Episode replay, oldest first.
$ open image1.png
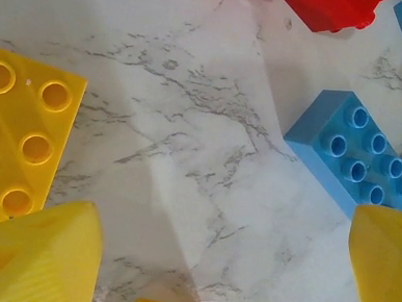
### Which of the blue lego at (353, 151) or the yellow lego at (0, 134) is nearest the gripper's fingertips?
yellow lego

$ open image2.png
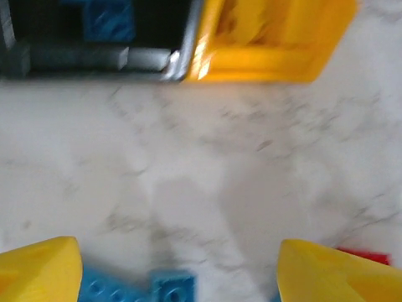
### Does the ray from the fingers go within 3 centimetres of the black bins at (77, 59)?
No

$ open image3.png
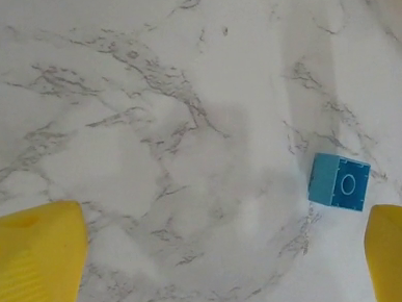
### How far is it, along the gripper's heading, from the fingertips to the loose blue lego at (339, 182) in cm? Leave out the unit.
13

